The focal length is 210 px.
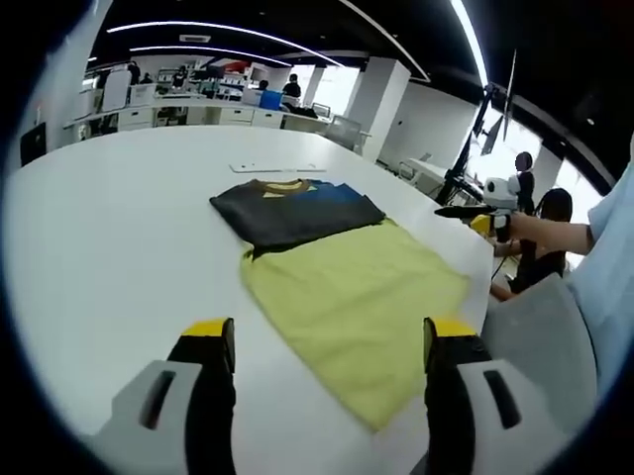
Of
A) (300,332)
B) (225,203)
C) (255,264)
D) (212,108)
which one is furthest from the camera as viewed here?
(212,108)

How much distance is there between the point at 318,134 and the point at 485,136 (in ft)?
7.349

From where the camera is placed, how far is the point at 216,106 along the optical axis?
5.592 feet

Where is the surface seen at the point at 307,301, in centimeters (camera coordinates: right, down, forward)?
(-2.1, 7.5, 21.8)

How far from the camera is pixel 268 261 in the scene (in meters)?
0.247

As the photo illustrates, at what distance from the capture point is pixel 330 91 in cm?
512.3

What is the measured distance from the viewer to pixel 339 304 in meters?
0.229

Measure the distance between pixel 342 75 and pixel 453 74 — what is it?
10.490ft

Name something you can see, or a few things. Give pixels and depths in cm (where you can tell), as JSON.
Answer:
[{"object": "folded garment", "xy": [297, 210], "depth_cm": 36.2}, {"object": "white table", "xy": [109, 247]}, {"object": "thin white strip", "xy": [277, 167], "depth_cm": 52.6}, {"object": "yellow template sheet", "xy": [362, 297], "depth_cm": 24.8}]

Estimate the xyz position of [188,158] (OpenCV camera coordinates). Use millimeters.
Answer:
(-352, -186, 422)

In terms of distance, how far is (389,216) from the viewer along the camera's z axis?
1.618 ft

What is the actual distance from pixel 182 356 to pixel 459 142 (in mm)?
5290

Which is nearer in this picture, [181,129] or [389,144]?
[181,129]

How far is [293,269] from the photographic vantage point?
250 mm

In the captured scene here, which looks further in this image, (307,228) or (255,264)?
(307,228)

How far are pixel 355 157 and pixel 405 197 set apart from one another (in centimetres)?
38.0

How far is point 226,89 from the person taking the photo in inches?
165.36

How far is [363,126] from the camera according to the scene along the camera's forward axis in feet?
13.354
